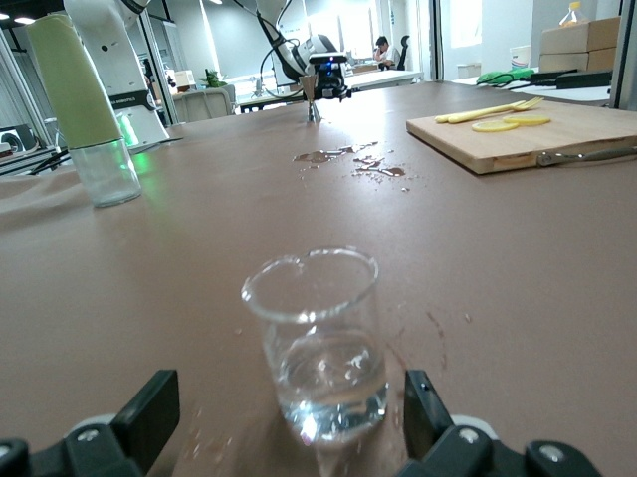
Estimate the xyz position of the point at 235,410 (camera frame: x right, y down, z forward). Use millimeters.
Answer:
(-36, 72, 161)

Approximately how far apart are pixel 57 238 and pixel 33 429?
0.319 metres

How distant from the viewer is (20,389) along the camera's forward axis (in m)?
0.195

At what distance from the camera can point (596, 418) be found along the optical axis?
13.2 centimetres

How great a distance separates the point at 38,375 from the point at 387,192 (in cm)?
31.5

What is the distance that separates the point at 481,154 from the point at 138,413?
388 mm

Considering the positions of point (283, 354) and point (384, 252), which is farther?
point (384, 252)

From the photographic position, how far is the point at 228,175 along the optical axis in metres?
0.589

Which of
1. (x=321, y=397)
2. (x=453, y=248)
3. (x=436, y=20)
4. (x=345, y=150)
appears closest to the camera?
(x=321, y=397)

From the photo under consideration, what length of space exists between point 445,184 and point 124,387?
32.6cm

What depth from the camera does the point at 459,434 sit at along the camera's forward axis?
0.105m

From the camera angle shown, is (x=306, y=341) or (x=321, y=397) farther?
(x=306, y=341)

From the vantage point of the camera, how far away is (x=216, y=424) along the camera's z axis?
0.509 feet

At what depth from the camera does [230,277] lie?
0.899 feet

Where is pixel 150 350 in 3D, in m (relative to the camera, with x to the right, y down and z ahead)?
(-0.093, 0.060, 0.209)

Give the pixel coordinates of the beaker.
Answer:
(318, 348)

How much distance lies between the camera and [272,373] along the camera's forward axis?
171mm

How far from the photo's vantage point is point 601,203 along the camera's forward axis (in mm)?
290
